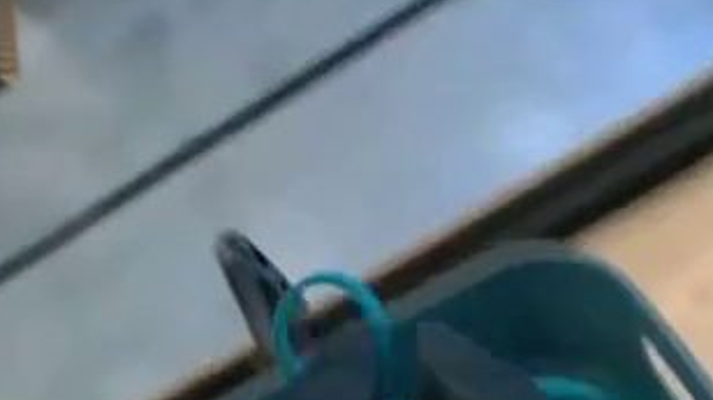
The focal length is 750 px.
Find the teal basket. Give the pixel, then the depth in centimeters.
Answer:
[600, 322], 20.7 centimeters

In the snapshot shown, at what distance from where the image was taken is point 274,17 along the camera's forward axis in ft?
5.931

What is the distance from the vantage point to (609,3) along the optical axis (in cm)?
143.8

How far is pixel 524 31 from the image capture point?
4.859ft

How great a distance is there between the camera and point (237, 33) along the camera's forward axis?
71.73 inches

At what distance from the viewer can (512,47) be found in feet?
4.811

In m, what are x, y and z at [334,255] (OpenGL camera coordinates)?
(-0.040, -0.099, -1.323)

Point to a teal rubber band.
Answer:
(329, 304)

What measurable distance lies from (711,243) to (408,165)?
3.787ft

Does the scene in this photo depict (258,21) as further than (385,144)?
Yes

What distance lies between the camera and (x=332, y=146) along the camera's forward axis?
1481 mm

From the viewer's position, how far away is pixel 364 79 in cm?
156.0

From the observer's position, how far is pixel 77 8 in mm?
2190

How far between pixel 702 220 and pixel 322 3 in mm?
1602

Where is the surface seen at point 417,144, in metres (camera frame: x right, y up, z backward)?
(0.112, 0.102, -1.406)

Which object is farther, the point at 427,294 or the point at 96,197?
the point at 96,197

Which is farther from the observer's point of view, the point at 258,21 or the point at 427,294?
the point at 258,21

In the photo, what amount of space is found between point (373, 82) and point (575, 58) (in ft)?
1.300

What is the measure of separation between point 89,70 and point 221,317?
0.974m
